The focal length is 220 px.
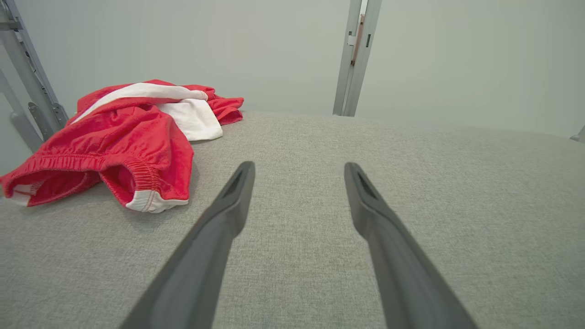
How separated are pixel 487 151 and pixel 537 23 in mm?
603

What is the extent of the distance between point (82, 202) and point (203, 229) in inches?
10.02

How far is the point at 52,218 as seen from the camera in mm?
210

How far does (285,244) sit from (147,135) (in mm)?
174

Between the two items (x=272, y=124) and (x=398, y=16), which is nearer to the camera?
(x=272, y=124)

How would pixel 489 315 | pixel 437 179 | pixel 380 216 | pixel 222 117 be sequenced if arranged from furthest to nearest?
pixel 222 117
pixel 437 179
pixel 489 315
pixel 380 216

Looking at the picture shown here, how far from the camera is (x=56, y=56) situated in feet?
2.177

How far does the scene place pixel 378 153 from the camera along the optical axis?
12.96 inches

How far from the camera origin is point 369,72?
0.701 metres

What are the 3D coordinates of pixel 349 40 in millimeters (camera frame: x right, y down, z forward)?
(163, -339, 662)

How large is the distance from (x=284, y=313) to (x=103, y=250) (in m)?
0.164

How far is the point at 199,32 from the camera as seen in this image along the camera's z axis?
64.3 cm

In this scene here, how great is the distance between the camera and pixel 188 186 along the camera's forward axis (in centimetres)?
22.8

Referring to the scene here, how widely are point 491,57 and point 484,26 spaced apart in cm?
10.1

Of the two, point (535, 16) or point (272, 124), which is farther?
point (535, 16)

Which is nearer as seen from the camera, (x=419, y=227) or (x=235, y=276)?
(x=235, y=276)

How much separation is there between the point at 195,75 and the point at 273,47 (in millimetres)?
264

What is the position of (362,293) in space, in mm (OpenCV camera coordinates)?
(54, 109, 174)

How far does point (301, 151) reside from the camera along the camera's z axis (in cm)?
32.3

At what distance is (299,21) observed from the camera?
63.2 centimetres

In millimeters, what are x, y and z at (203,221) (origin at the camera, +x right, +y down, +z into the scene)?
(-29, 21, 71)

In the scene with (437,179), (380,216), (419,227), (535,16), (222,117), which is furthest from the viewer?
(535,16)

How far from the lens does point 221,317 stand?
156 millimetres
